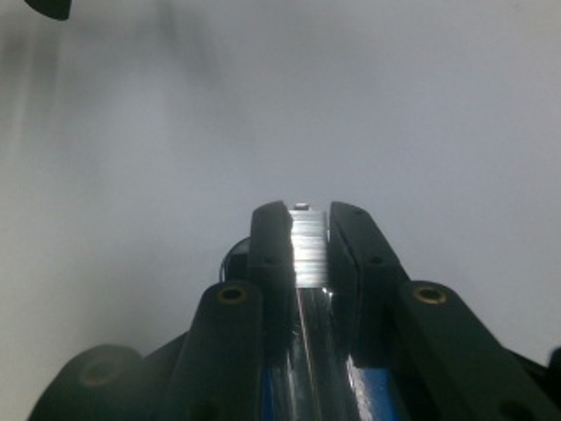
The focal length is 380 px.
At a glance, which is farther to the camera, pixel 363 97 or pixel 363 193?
pixel 363 97

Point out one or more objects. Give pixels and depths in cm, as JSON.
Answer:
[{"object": "bright metal strip", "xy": [305, 251], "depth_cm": 9.4}]

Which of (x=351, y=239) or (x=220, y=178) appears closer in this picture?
(x=351, y=239)

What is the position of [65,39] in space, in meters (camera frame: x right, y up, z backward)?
(-0.147, 0.117, -0.256)

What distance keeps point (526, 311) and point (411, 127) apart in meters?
0.102

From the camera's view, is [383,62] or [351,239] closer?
[351,239]

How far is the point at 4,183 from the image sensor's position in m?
0.191

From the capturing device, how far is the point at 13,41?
0.845 ft

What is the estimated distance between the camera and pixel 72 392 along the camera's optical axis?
52 millimetres

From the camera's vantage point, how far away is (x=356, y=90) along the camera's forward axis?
0.713ft

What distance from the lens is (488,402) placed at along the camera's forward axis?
0.048 m

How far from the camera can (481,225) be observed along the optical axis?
0.553 ft

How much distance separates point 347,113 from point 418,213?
6.9cm

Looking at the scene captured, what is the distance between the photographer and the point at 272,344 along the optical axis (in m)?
0.076

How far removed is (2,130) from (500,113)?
0.901ft

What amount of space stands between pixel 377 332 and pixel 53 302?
140 millimetres

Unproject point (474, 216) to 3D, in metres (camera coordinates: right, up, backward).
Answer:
(0.086, -0.003, -0.171)

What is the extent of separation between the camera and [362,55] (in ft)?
0.768
